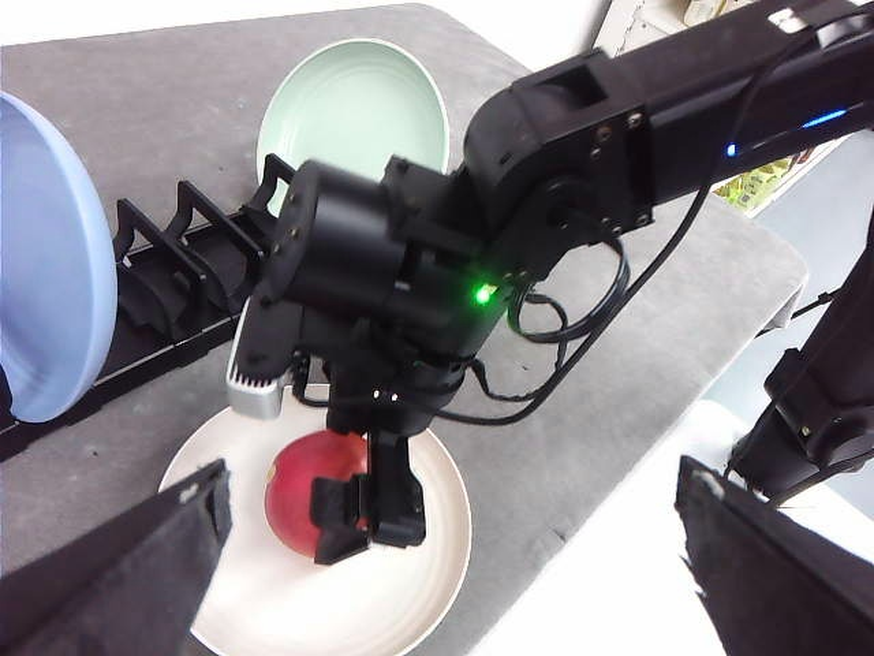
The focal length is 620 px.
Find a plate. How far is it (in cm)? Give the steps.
Position in the image: (59, 293)
Endpoints: (58, 133), (58, 414)
Apparent span = 414 - 133 = 281 px
Real span ≈ 16.4 cm
Depth = focal length · real span / apparent span = 620 · 16.4 / 281 = 36.2 cm
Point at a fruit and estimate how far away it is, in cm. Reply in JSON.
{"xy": [329, 454], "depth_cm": 38.4}
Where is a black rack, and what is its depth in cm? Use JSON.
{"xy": [189, 263], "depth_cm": 45.2}
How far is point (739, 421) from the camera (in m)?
0.616
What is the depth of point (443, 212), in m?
0.240
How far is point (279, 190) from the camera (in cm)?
58.4
